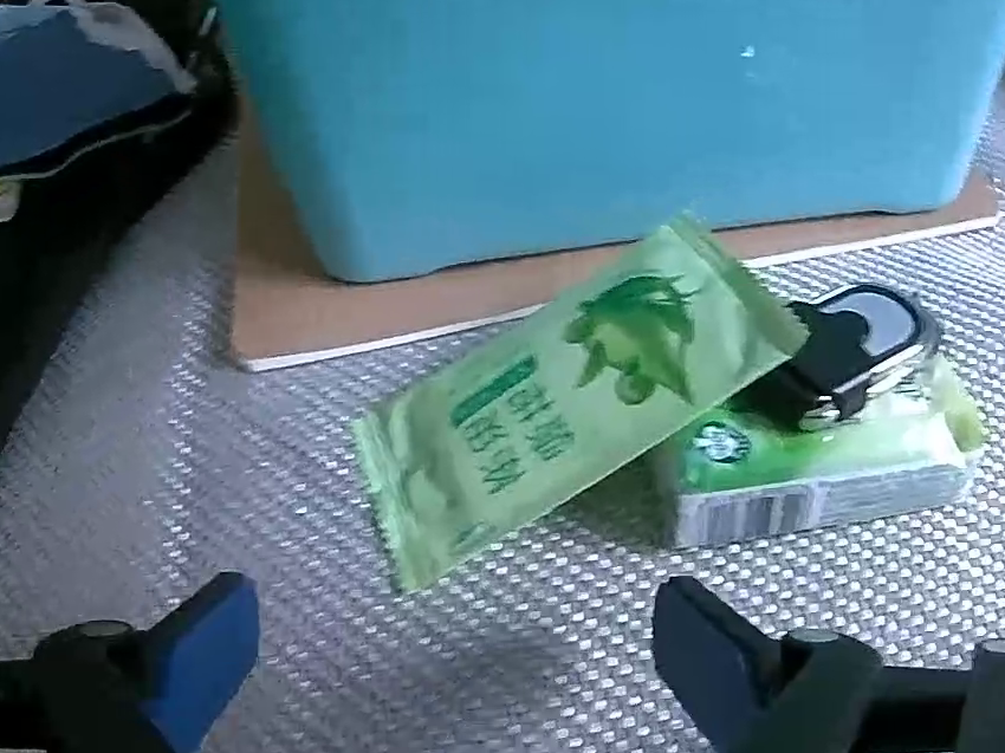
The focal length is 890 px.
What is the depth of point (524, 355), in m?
0.21
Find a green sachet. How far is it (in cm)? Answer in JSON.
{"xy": [572, 398], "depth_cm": 19.7}
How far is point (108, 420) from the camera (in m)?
0.24
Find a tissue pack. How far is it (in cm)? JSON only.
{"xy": [821, 468], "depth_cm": 17.3}
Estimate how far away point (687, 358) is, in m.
0.19
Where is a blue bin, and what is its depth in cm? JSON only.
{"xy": [582, 34], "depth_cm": 19.8}
